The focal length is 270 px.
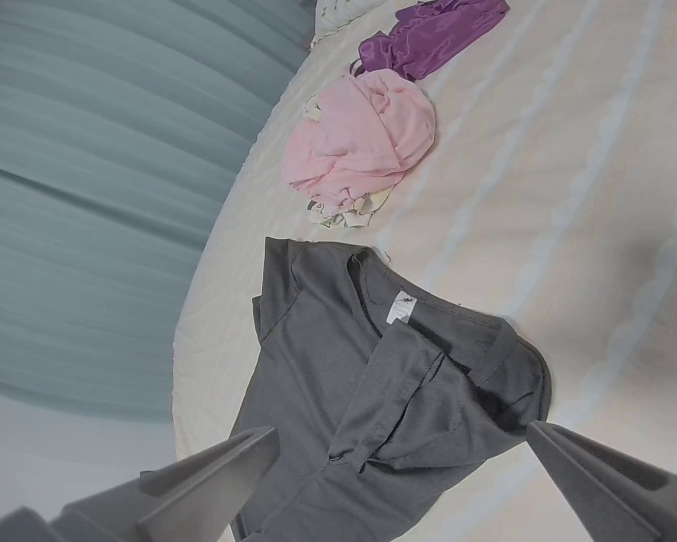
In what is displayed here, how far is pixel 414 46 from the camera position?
31.7cm

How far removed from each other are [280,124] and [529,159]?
877mm

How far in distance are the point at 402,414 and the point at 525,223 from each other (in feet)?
0.587

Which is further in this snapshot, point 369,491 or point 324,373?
point 324,373

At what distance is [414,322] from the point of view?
0.222m

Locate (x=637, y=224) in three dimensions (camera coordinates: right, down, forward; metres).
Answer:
(0.180, -0.034, 0.104)

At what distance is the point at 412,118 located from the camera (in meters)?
0.257

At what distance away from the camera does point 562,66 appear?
0.558ft

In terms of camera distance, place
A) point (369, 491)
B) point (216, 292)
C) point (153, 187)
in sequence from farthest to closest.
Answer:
point (153, 187)
point (216, 292)
point (369, 491)

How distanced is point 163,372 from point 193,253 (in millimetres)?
1021

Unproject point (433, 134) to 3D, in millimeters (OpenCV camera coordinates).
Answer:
(98, -152, 270)

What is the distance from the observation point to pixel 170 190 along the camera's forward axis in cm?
137.7

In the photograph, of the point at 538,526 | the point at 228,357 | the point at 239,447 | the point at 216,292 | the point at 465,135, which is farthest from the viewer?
the point at 216,292

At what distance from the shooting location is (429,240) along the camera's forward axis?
0.240 metres

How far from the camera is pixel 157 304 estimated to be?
1.639m

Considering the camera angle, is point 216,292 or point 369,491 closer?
point 369,491

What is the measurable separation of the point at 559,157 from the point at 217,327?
0.785m

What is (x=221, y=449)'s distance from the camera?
2.68 inches

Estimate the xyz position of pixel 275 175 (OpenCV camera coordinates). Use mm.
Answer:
(-166, -242, 692)

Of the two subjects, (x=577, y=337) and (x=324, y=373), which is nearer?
(x=577, y=337)

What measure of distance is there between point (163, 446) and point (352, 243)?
8.819 feet

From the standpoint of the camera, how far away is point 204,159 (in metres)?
1.372

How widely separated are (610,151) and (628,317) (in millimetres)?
123
